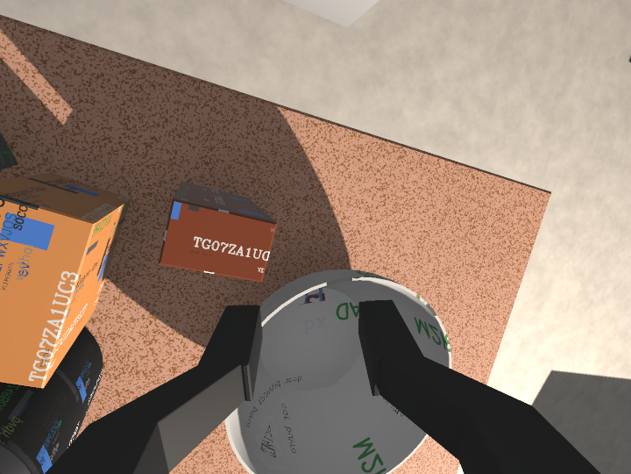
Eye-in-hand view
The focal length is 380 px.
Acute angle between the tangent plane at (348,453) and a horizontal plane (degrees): 76
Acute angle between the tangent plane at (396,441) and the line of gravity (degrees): 7
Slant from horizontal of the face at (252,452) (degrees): 82
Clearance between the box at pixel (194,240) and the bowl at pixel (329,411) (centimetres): 2.5
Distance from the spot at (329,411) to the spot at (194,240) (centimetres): 18.7
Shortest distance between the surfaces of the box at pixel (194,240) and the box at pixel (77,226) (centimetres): 2.5
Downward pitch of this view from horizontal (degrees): 69
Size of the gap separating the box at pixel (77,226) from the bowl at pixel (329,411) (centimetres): 7.5
